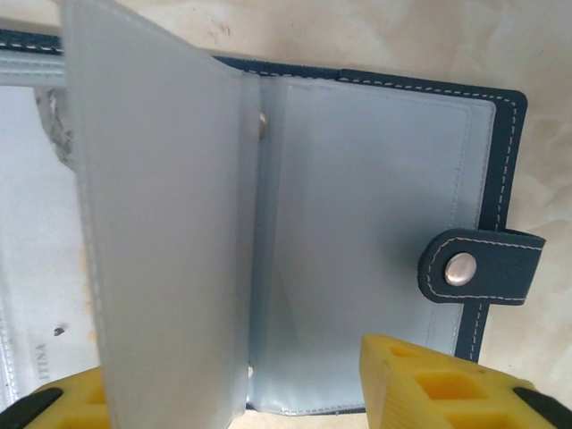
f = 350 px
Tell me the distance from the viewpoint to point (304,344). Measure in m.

0.106 meters

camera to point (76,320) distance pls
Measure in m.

0.089 meters

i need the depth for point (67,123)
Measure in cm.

7.9 centimeters

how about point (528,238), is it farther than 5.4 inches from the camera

no

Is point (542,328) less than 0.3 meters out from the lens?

yes

